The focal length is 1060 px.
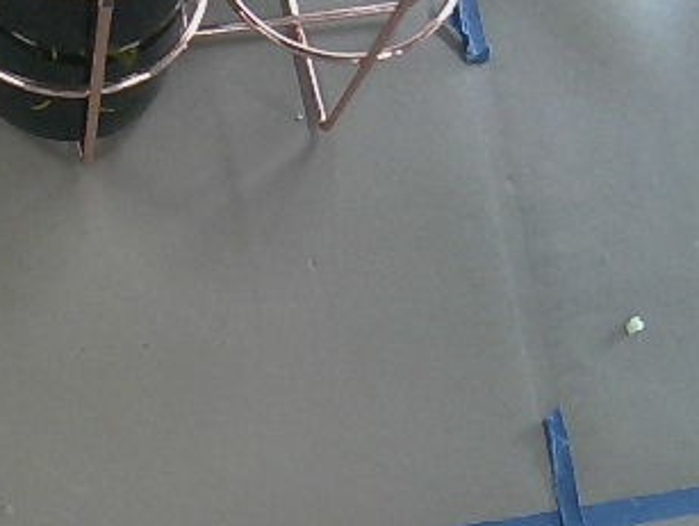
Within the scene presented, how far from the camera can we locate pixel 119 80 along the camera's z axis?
32.3cm

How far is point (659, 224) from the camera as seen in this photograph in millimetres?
429

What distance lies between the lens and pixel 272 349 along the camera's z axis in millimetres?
368

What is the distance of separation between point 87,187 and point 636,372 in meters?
0.213

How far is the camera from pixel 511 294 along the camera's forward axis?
15.81 inches

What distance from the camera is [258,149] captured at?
1.269 ft

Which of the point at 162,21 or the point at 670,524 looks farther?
the point at 670,524

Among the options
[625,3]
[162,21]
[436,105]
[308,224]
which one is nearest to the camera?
[162,21]

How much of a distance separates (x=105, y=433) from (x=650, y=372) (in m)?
0.204

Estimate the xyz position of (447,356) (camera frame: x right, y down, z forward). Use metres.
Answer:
(0.035, 0.034, 0.387)

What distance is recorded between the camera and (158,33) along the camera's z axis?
31.8 cm

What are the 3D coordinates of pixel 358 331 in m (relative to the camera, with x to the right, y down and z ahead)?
(0.003, 0.024, 0.379)

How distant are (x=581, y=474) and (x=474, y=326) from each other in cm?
6.6

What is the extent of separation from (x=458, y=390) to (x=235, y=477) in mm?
88

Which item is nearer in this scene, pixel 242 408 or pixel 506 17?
pixel 242 408

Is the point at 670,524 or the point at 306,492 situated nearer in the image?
the point at 306,492

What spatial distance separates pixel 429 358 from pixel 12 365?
14.7cm

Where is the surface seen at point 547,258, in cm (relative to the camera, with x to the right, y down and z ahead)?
(7.4, -0.1, 41.0)

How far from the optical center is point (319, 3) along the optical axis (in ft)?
1.347

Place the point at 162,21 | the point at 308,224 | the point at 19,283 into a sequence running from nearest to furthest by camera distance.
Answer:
the point at 162,21
the point at 19,283
the point at 308,224

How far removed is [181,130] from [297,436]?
116 millimetres

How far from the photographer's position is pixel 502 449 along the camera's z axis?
15.09 inches

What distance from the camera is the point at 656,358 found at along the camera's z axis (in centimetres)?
41.2
